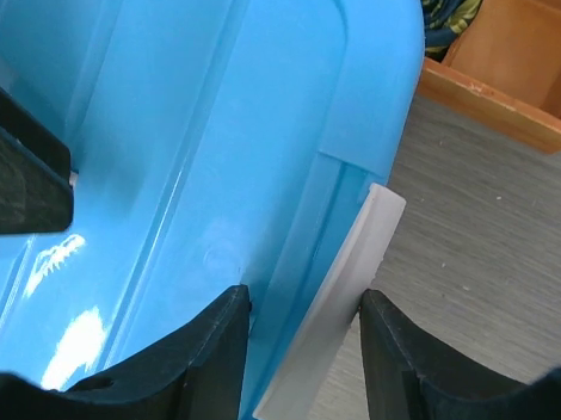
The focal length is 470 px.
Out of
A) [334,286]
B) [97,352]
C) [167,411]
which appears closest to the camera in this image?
[167,411]

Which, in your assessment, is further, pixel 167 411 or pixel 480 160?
pixel 480 160

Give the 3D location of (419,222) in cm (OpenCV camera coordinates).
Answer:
(9.4, 0.9, 31.3)

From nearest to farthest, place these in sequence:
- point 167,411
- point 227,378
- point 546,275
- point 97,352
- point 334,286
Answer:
point 167,411 → point 227,378 → point 334,286 → point 97,352 → point 546,275

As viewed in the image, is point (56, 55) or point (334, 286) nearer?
point (334, 286)

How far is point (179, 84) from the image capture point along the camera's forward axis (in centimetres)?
15.8

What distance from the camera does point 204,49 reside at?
0.16 meters

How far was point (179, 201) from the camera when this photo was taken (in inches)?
6.17

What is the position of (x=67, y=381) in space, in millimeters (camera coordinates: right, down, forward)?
(-72, 58, 159)

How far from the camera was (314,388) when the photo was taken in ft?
0.46

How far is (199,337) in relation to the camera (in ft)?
0.33

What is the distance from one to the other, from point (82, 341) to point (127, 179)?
0.186 feet

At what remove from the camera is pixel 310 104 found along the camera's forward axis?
149mm

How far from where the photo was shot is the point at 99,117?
0.16 metres

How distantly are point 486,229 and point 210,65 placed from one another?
0.740 feet

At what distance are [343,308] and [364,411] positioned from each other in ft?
0.69

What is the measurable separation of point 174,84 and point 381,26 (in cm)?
6.8

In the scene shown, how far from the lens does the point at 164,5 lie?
160mm

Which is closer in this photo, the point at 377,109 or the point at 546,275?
the point at 377,109

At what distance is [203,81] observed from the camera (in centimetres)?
15.7

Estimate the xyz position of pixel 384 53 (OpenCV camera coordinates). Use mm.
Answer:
(31, -46, 140)

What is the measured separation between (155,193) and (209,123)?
0.096 ft
